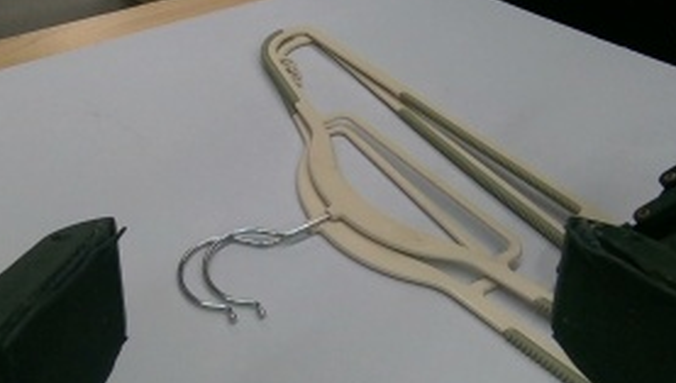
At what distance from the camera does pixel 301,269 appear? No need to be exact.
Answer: Approx. 11 inches.
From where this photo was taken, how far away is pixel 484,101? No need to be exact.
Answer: Approx. 17 inches.
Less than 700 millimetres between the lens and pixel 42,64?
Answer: Yes.
